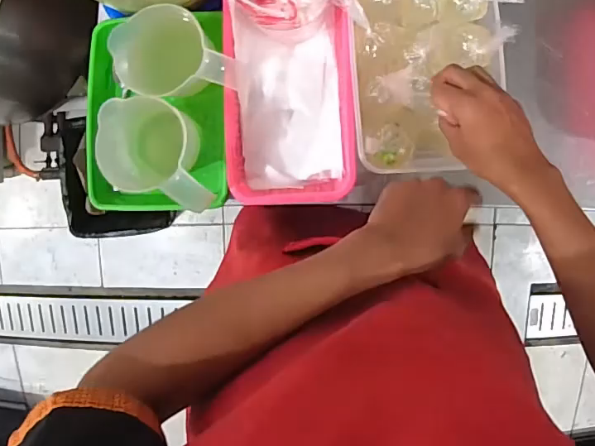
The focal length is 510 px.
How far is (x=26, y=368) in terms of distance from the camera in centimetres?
163.4

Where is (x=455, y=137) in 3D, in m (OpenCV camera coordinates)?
(0.146, -0.082, 0.455)

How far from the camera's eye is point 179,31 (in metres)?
0.55

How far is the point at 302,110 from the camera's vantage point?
57.8 cm

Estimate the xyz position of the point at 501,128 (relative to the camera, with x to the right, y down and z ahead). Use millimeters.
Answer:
(181, -87, 425)

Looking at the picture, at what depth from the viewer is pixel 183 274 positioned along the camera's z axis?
156.2cm

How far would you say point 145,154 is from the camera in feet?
1.96

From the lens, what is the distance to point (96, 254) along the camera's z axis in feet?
5.07

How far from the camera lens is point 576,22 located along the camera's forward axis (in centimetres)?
57.0

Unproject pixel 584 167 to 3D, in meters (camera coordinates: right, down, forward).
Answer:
(0.377, -0.080, 0.596)

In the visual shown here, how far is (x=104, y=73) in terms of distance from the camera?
57.0 cm

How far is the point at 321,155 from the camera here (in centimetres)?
58.5
